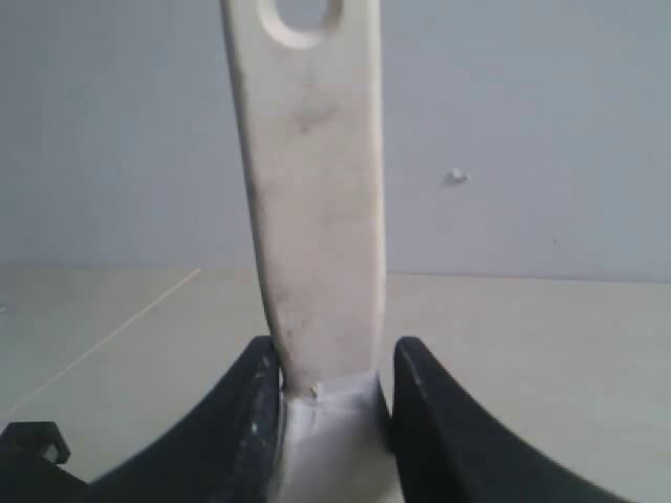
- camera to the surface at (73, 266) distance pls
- The z-distance from the camera to the surface at (73, 266) is 1168 mm.
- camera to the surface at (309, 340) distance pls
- The z-distance from the camera to the surface at (309, 340) is 97 mm.
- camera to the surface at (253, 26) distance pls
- The z-distance from the camera to the surface at (253, 26) is 78 mm.
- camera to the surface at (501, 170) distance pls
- The z-distance from the camera to the surface at (501, 170) is 513 mm.
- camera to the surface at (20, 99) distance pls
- The z-distance from the camera to the surface at (20, 99) is 929 mm.
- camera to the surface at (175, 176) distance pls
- The z-distance from the camera to the surface at (175, 176) is 802 mm.
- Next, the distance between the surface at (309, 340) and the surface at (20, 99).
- The surface at (309, 340) and the surface at (20, 99) are 1031 mm apart.
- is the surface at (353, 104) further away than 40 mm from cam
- Yep
